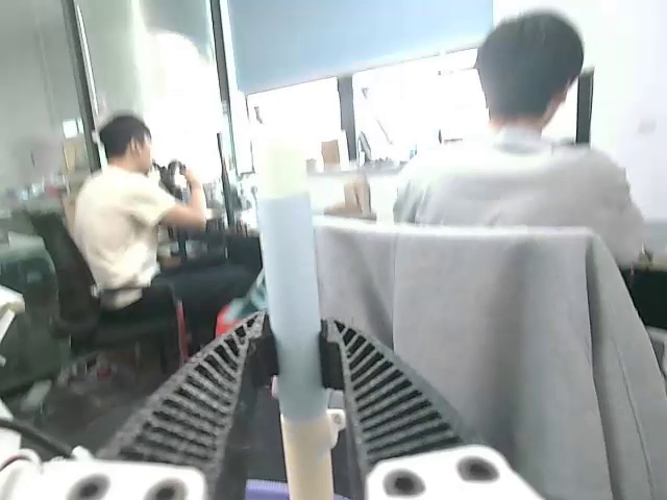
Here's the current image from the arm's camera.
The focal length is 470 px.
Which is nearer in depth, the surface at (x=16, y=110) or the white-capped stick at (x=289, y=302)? the white-capped stick at (x=289, y=302)
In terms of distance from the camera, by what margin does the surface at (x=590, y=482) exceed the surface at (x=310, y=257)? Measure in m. 0.45 m
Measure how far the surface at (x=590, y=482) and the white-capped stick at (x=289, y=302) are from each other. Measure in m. 0.62 m
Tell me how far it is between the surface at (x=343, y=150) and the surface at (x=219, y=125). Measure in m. 1.08 m
